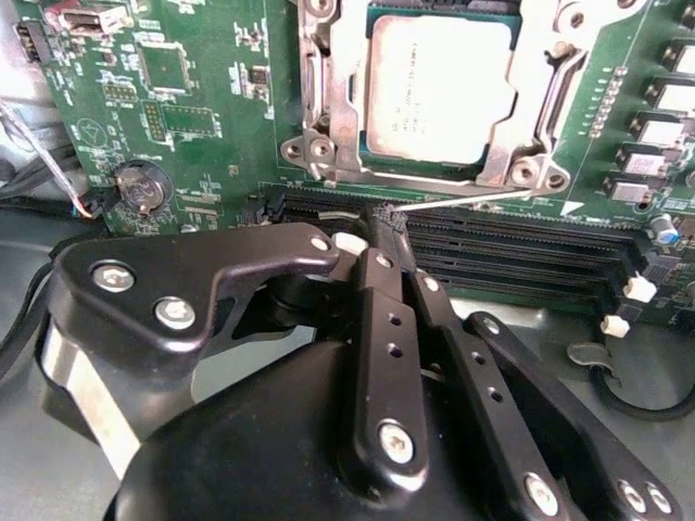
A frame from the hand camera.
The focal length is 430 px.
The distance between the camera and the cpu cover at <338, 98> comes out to 5.4 inches.
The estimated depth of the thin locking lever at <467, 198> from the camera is 6.2 inches.
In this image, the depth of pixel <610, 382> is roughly 6.5 inches.
